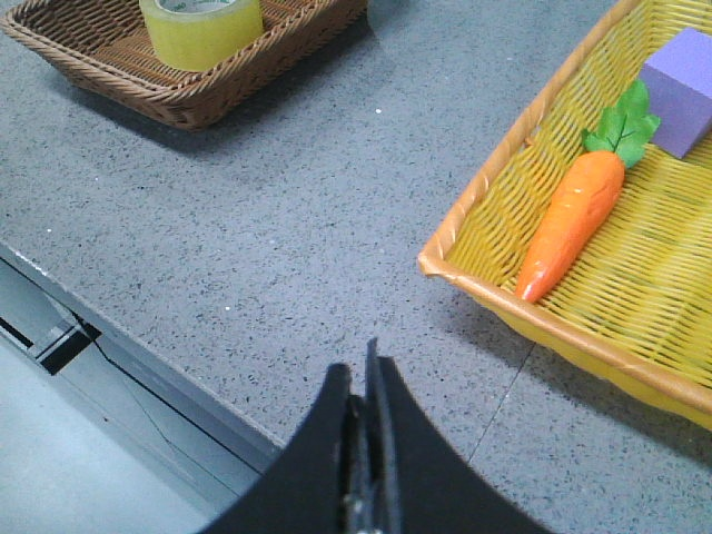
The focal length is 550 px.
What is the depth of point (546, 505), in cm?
27.8
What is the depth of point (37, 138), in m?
0.488
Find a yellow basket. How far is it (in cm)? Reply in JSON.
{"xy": [629, 314], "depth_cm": 34.0}
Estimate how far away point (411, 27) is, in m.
0.593
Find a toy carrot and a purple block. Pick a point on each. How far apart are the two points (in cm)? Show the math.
Toy carrot: at (586, 194), depth ≈ 36.1 cm
Purple block: at (675, 75), depth ≈ 39.0 cm
Offset across the image ≈ 11.5 cm
Depth offset = 39.0 - 36.1 = 2.9 cm
Distance = √(offset across the image² + depth offset²) = √(11.5² + 2.9²) = 11.9 cm
